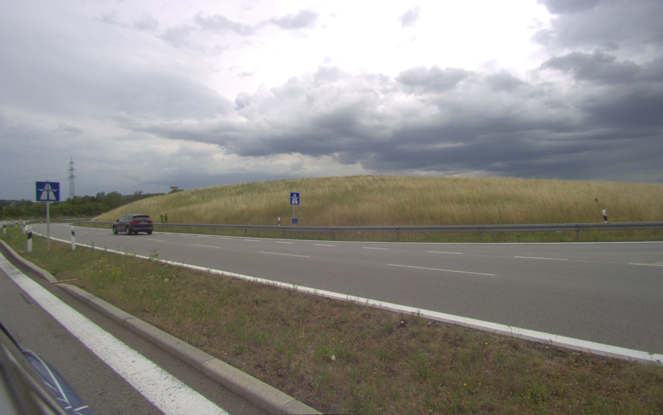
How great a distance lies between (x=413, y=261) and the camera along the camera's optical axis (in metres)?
10.2

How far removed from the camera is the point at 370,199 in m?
32.4

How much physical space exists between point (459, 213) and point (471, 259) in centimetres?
1212

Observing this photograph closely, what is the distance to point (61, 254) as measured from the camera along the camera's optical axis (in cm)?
1374

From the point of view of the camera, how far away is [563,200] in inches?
927

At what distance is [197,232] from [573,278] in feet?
85.8

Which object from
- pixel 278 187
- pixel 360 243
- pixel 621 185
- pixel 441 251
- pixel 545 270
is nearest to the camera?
pixel 545 270

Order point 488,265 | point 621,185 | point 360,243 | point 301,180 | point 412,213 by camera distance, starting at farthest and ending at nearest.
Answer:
1. point 301,180
2. point 621,185
3. point 412,213
4. point 360,243
5. point 488,265

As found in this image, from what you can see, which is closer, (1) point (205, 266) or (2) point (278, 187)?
(1) point (205, 266)

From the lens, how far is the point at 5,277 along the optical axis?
849 centimetres

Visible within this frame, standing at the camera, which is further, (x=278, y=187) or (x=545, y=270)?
(x=278, y=187)

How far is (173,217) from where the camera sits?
41.8 meters

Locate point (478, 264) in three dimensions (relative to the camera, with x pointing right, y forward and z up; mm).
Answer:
(4171, 9435, -1546)

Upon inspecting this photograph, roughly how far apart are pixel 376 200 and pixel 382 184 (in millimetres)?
10023

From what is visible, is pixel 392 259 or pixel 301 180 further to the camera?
pixel 301 180

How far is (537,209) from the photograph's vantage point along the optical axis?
72.7 ft

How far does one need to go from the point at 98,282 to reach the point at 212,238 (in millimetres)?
16133

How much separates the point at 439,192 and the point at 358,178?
25.0 meters

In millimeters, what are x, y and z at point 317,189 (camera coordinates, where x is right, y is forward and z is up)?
(-1107, 41541, 1949)

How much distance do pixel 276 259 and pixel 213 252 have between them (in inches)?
146

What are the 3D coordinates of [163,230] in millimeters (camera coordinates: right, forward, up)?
(-15093, 31975, -2165)

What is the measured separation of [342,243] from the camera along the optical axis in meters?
18.2

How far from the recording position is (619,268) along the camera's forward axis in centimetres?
808
